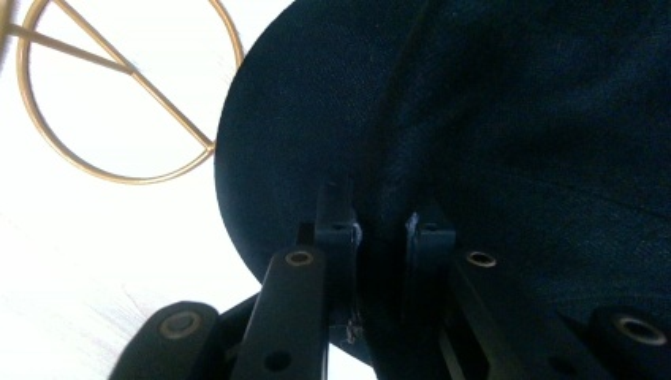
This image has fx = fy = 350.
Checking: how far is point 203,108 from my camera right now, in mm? Its depth is about 248 mm.
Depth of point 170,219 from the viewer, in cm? It's roughly 25.7 cm from the lens.
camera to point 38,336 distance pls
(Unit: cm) Somewhere near 26.8 cm.
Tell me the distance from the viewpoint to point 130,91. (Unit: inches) Point 130,91 sits about 9.7 in away.
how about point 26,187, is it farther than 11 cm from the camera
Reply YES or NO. YES
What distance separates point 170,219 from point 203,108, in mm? Somewhere around 86 mm.
